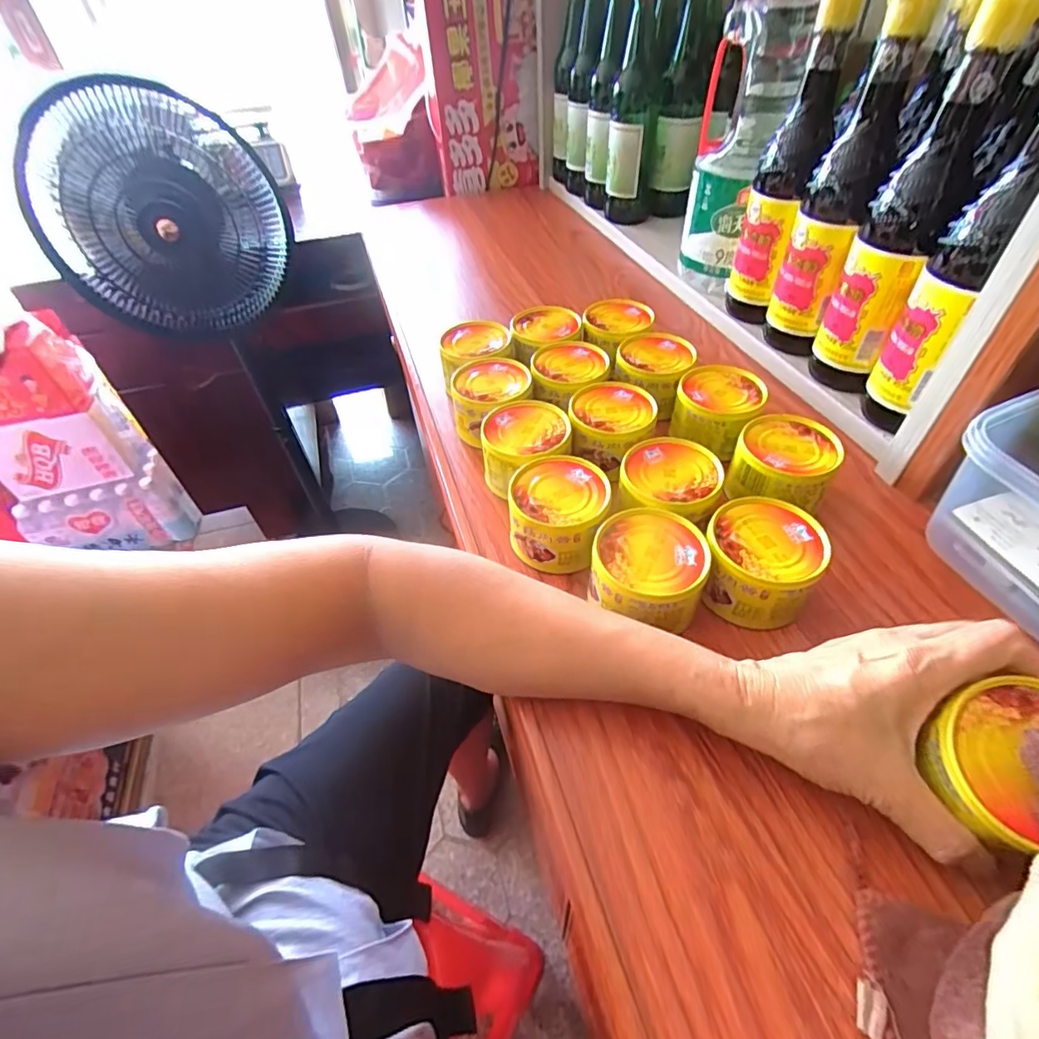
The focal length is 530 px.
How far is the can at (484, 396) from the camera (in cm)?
47.6
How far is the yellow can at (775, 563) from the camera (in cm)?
34.3
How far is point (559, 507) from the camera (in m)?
0.357
